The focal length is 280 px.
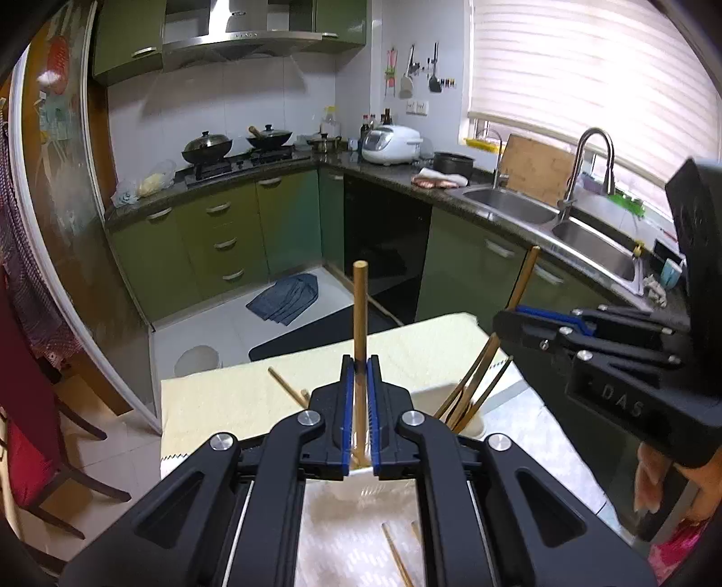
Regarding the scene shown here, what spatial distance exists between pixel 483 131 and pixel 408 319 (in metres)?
1.118

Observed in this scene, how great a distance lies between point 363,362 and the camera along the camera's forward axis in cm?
12.4

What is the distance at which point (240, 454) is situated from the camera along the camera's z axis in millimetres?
67

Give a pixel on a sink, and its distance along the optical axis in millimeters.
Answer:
[587, 235], 781 millimeters

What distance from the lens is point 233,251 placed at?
5.014 feet

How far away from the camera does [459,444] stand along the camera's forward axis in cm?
6.8

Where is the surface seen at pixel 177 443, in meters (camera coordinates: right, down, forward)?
(-0.276, 0.224, 0.313)

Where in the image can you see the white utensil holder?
[469,422]

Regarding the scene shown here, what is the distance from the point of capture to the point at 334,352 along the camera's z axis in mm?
475

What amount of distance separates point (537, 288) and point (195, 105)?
2136mm

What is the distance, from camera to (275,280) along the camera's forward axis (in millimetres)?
1844

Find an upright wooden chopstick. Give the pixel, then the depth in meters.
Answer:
(360, 312), 0.124 meters

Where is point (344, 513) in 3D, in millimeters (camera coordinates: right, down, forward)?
(-16, 264, 263)

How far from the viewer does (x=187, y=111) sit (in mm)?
1278

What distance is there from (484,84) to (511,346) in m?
1.335

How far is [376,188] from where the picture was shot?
120.6 cm

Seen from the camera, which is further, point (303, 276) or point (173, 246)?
point (303, 276)

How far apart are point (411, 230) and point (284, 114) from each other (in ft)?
4.767

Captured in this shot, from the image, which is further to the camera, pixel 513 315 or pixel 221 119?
pixel 221 119

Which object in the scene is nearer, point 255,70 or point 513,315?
point 513,315
